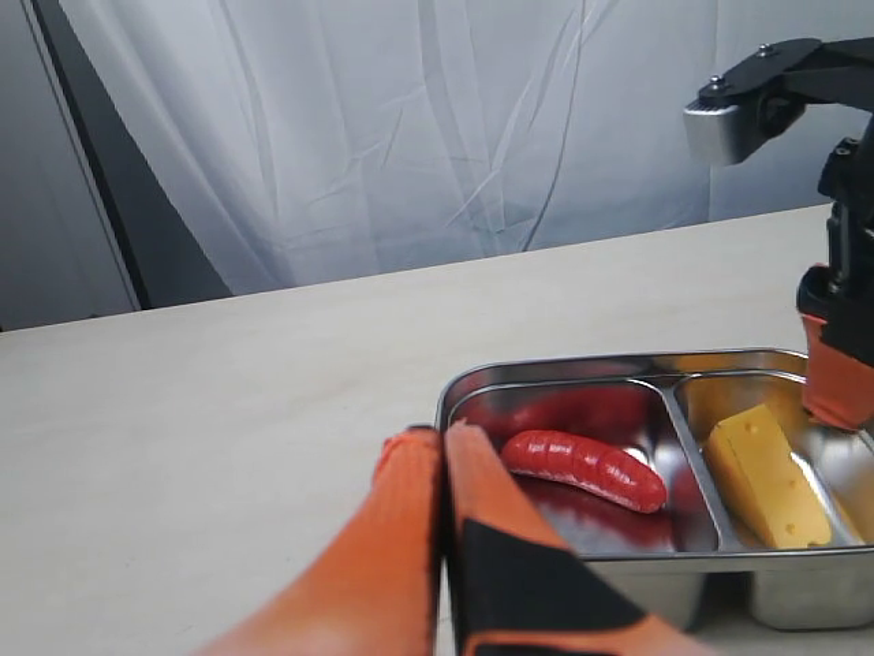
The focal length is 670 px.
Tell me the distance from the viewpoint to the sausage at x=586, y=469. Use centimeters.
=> roughly 38.3 cm
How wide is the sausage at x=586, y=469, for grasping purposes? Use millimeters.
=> roughly 29 mm
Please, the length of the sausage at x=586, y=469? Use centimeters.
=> roughly 9.5 cm
